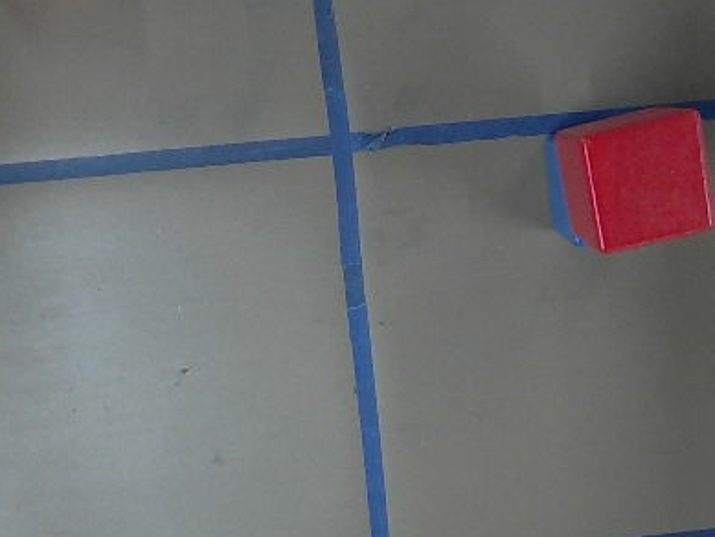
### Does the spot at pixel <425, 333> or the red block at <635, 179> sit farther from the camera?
spot at pixel <425, 333>

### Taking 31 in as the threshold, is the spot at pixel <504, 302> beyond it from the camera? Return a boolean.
false

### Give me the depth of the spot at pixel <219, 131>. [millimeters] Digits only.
430

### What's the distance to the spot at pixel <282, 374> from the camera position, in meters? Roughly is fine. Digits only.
0.45

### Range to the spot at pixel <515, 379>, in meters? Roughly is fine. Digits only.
0.45

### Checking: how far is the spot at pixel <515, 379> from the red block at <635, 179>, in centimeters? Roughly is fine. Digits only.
15

